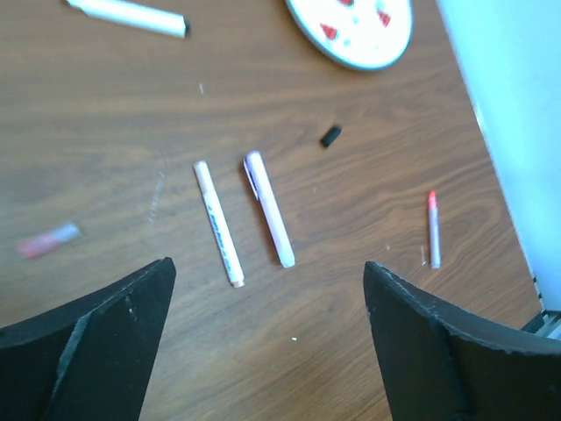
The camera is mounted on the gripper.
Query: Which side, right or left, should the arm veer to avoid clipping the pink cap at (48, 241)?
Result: Right.
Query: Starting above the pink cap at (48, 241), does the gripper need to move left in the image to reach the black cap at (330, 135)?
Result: No.
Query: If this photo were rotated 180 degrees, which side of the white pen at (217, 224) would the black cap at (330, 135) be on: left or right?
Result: Left.
